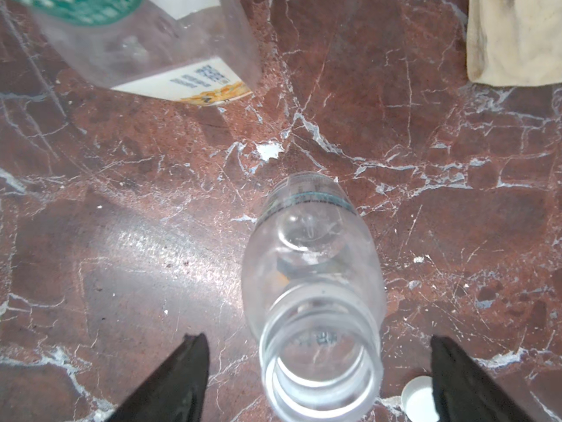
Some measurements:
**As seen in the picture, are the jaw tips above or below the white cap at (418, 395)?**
above

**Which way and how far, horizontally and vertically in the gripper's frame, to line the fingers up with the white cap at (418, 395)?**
right: 9.2 centimeters / down: 19.9 centimeters

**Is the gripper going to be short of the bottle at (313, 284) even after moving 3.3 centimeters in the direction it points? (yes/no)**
no

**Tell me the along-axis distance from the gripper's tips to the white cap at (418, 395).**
9.9 centimeters

